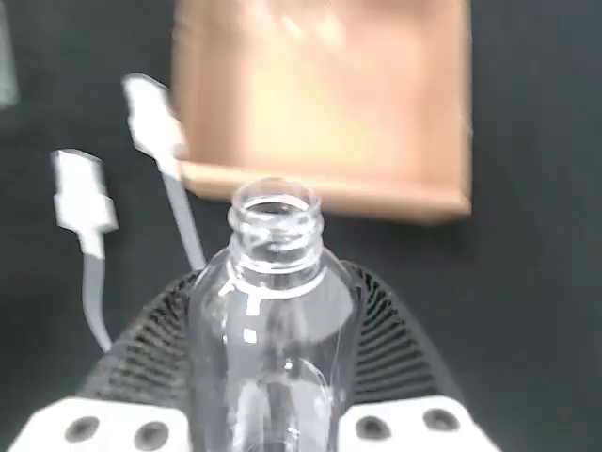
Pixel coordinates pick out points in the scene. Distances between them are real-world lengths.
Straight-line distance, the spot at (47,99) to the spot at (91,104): 25 mm.
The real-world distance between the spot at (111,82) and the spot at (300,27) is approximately 127 mm.
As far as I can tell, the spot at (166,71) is 267 mm from the camera.
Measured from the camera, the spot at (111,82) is 261 mm away.
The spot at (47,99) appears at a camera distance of 256 mm.
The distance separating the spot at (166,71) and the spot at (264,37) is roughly 69 mm.
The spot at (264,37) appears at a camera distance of 285 mm.
